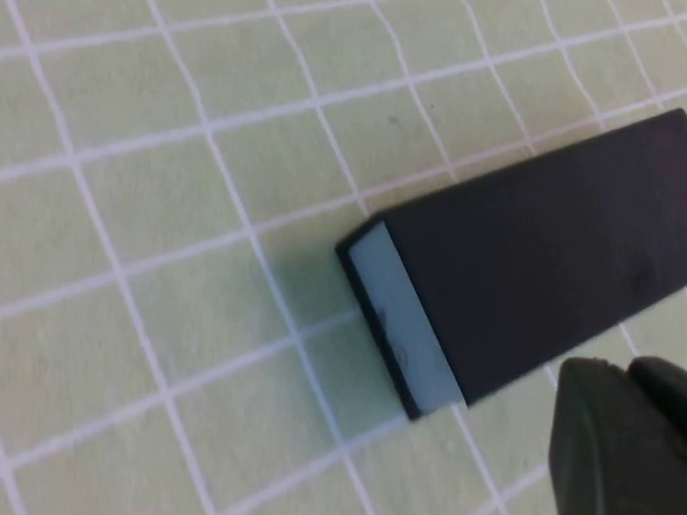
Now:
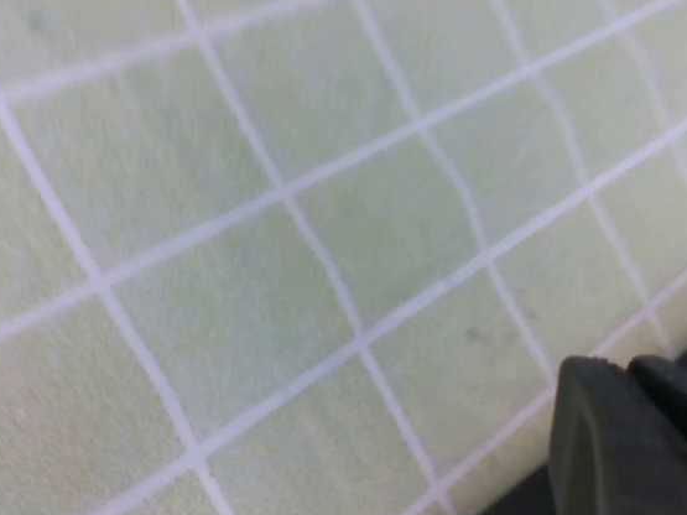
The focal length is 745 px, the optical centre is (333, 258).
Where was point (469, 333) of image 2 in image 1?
[391, 119]
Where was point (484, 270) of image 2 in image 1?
[406, 87]
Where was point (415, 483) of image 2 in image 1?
[342, 189]
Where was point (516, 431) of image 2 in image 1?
[416, 183]
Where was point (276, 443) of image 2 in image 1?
[257, 141]
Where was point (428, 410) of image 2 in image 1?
[356, 153]
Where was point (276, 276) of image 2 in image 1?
[267, 53]
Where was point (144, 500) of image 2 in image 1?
[177, 144]
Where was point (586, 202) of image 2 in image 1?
[488, 66]
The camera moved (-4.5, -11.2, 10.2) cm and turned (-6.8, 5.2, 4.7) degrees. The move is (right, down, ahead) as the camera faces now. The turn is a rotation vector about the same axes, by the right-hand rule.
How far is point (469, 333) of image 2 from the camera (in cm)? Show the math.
Same point in image 1: (391, 119)
Lens distortion: small
Corrected for the turn = (391, 119) rotated by (6.8, -5.2, -4.7) degrees = (308, 24)
Shift in y = 24 - 333 = -309 px
Pixels from centre = 24 - 258 = -234 px
Depth = (focal length * move down - pixels from centre * move ahead) / shift = (745 * (-11.2) - (-234) * 10.2) / (-309) = (-8344 - (-2386.8)) / (-309) = -5957.2 / (-309) = 19.3 cm
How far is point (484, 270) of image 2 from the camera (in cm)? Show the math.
Same point in image 1: (406, 87)
Lens distortion: small
Corrected for the turn = (406, 87) rotated by (6.8, -5.2, -4.7) degrees = (321, -11)
Shift in y = -11 - 270 = -281 px
Pixels from centre = -11 - 258 = -269 px
Depth = (focal length * move down - pixels from centre * move ahead) / shift = (745 * (-11.2) - (-269) * 10.2) / (-281) = (-8344 - (-2743.8)) / (-281) = -5600.2 / (-281) = 19.9 cm
